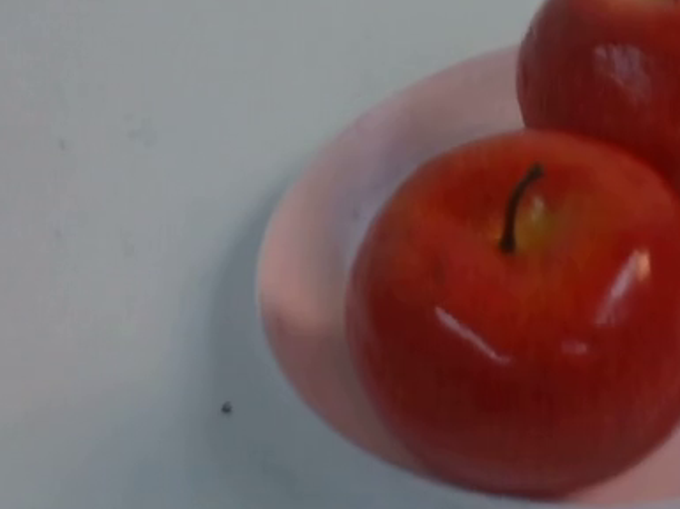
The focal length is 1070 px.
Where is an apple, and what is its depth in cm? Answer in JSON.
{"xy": [534, 297], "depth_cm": 20.8}
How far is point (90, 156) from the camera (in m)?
0.377
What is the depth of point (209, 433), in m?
0.277
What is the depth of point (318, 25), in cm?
42.7
